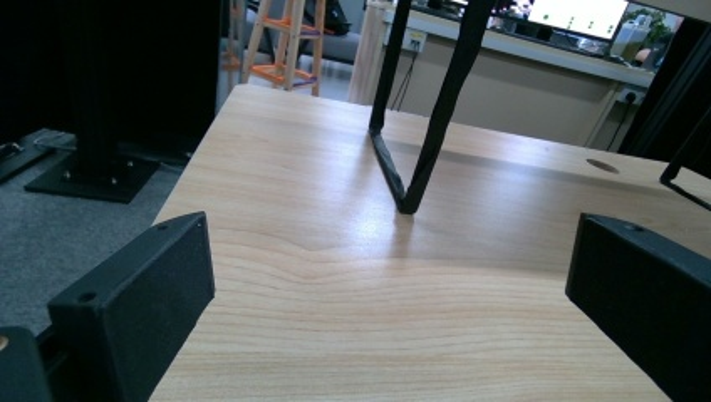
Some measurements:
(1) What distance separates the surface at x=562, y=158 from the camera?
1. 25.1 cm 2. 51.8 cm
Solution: 2
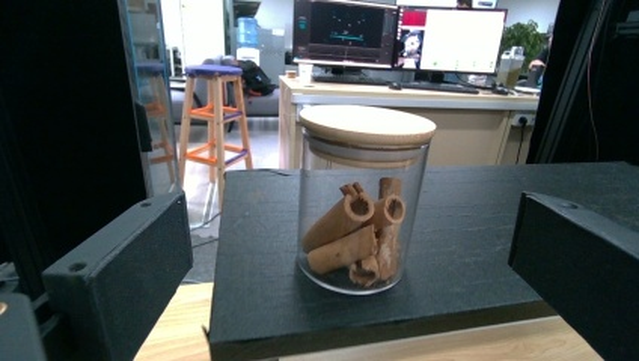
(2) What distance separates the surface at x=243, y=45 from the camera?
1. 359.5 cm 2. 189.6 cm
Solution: 1
